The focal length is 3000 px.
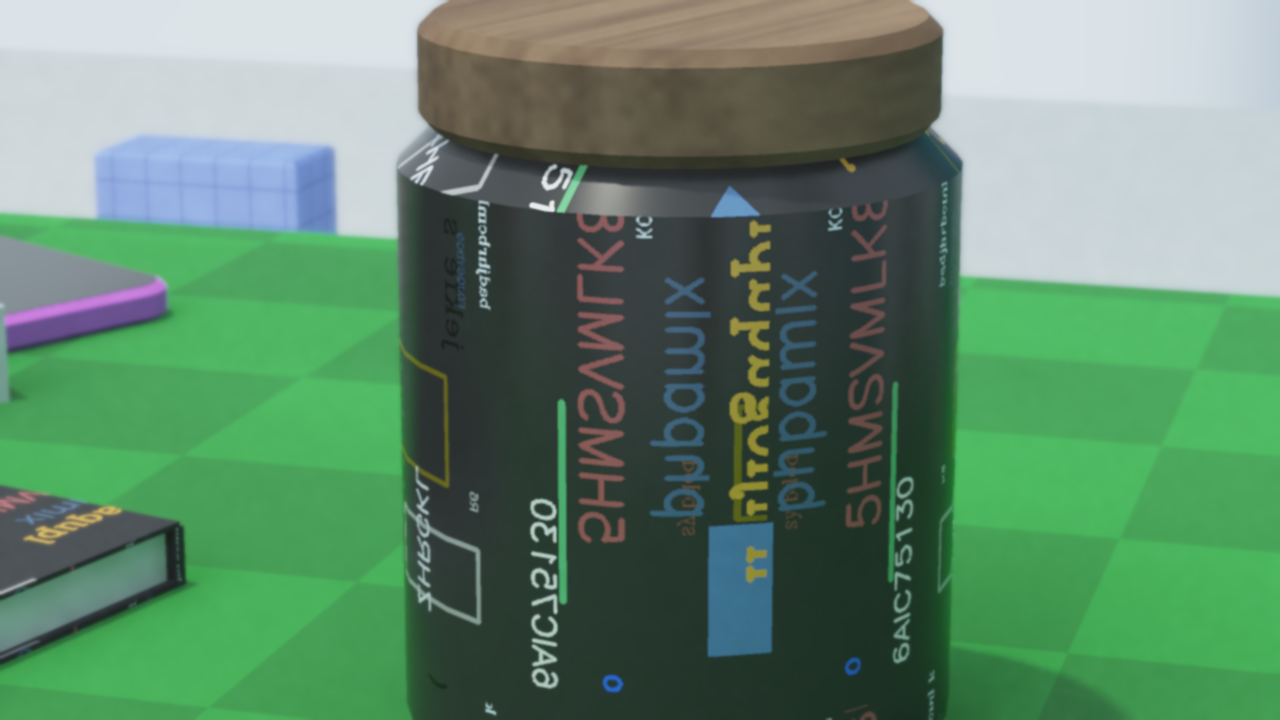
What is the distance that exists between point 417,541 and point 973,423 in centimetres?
20.1

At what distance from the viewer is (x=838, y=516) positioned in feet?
1.264

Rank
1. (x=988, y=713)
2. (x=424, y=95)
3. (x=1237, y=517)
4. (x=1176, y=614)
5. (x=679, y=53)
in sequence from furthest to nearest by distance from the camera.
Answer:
(x=1237, y=517) → (x=1176, y=614) → (x=988, y=713) → (x=424, y=95) → (x=679, y=53)

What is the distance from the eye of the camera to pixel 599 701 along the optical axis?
38.7cm

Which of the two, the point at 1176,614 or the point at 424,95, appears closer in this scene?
the point at 424,95

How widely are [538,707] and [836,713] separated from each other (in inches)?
1.53

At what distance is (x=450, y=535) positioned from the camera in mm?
395

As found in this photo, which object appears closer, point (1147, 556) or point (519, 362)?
point (519, 362)

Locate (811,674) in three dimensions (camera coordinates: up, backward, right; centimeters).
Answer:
(-4.1, -38.9, 2.2)

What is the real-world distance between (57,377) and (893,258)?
278mm

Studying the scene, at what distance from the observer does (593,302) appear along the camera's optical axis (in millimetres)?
374

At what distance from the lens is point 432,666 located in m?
0.405

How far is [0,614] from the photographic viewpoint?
1.492 ft

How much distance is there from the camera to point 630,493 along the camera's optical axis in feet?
1.244

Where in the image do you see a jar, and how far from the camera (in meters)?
[678, 361], 0.374 meters

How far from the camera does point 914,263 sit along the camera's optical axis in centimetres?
38.6

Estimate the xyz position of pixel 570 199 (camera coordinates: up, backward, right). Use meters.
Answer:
(0.020, -0.373, -0.009)

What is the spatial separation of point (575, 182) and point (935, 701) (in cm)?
9.1
